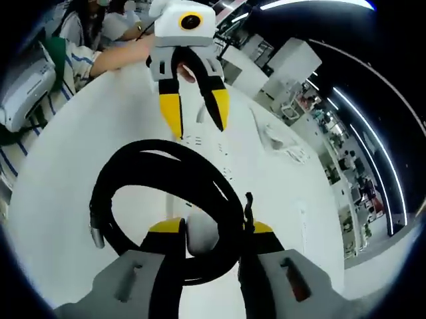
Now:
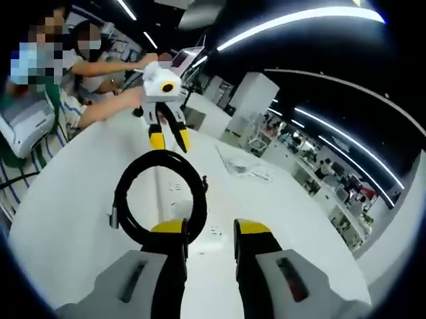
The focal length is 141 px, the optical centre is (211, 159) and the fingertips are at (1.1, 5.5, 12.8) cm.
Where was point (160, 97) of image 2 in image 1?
[180, 38]
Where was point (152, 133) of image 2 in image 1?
[162, 94]
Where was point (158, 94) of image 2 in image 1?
[175, 32]
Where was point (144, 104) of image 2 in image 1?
[155, 50]
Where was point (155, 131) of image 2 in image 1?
[168, 91]
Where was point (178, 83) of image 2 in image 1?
[209, 17]
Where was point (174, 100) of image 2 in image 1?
[205, 45]
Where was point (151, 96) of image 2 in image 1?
[164, 37]
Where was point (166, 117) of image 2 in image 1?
[193, 70]
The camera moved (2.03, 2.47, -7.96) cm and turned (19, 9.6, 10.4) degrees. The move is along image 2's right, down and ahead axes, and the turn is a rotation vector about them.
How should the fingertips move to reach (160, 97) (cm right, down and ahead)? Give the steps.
In image 1: (180, 38)
Lens distortion: too large to triangulate
Depth ≈ 26.2 cm
Right of the camera ≈ -10.7 cm
Down from the camera ≈ -13.0 cm
From the fingertips = (right, down, depth) − fingertips = (-10.7, -13.0, 26.2) − (1.1, 5.5, 12.8) = (-11.8, -18.5, 13.4) cm
Would the fingertips close on that exact spot? no
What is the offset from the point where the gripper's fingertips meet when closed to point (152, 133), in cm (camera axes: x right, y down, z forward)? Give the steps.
In image 1: (162, 94)
Lens distortion: too large to triangulate
Depth ≈ 24.8 cm
Right of the camera ≈ -11.3 cm
Down from the camera ≈ -5.0 cm
From the fingertips = (right, down, depth) − fingertips = (-11.3, -5.0, 24.8) − (1.1, 5.5, 12.8) = (-12.4, -10.5, 12.0) cm
Would the fingertips close on that exact spot? no
